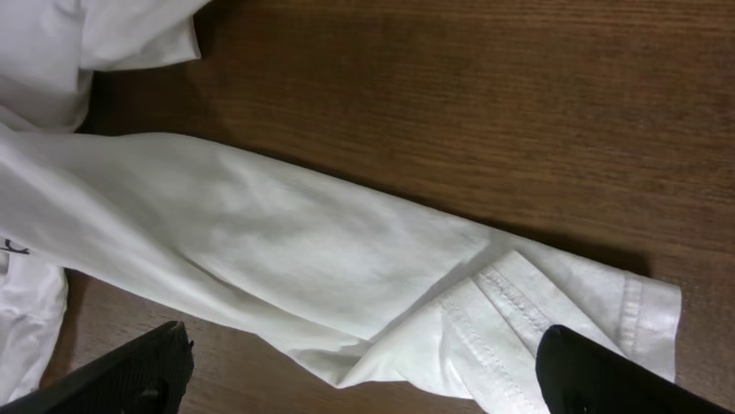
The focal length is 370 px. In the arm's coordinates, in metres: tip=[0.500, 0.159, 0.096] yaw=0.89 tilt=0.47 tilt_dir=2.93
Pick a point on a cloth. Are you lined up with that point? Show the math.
Cloth: at (388, 291)
Going straight down, the gripper lands at: (408, 271)
Error right in the picture ≈ -0.010 m
Error up in the picture ≈ -0.011 m
Picture right, in the arm's axes = (cos(yaw), sin(yaw)) = (cos(0.89), sin(0.89)) = (0.629, 0.777)
Picture up, in the arm's axes = (-sin(yaw), cos(yaw)) = (-0.777, 0.629)
Move = error right × picture right + error up × picture up = -0.010 × (0.629, 0.777) + (-0.011) × (-0.777, 0.629) = (0.002, -0.015) m
Target = tip + move = (0.500, 0.159) + (0.002, -0.015) = (0.502, 0.144) m
Distance to move = √(0.002² + (-0.015)²) = 0.015 m
Lined up (within 0.02 m)? 0.015 < 0.02, so yes
